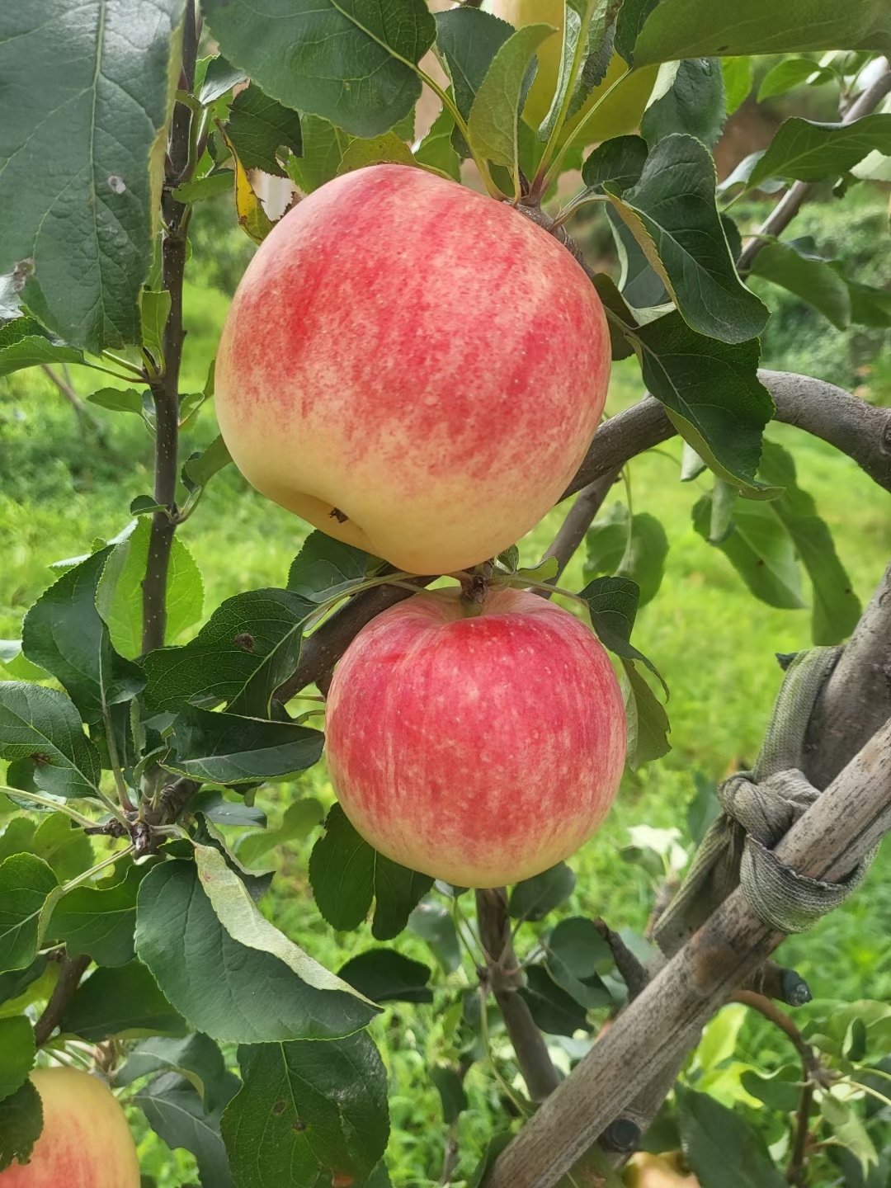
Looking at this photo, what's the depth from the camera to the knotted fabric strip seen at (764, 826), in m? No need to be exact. 0.40 metres
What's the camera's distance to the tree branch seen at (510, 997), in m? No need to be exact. 0.50 metres
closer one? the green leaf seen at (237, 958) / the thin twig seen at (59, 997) the green leaf
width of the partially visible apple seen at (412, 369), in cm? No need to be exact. 8 centimetres
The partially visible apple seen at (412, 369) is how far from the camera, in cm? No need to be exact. 31 centimetres
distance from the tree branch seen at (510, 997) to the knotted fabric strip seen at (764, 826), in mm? 136 millimetres
